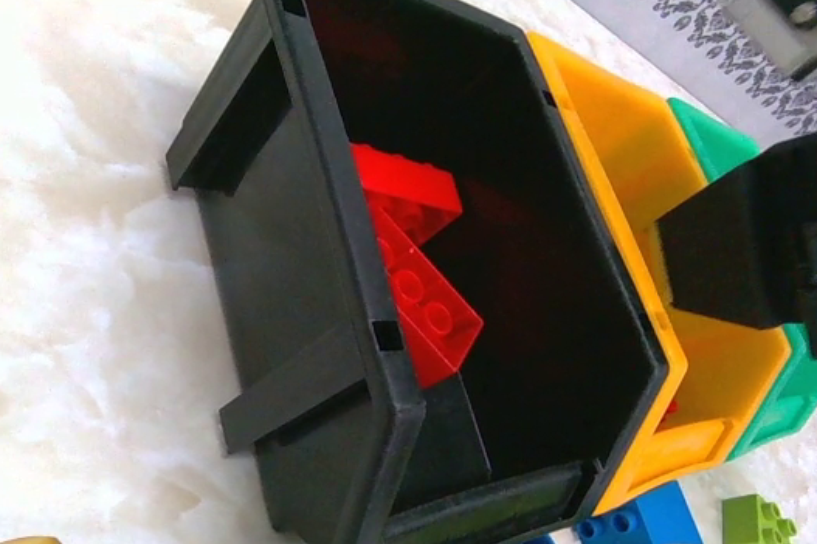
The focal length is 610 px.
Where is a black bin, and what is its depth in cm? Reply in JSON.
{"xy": [436, 462], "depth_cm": 22.6}
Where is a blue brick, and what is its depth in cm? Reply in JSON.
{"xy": [622, 538], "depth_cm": 24.8}
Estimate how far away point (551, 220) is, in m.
0.213
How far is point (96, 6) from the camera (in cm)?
21.8
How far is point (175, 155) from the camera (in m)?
0.203
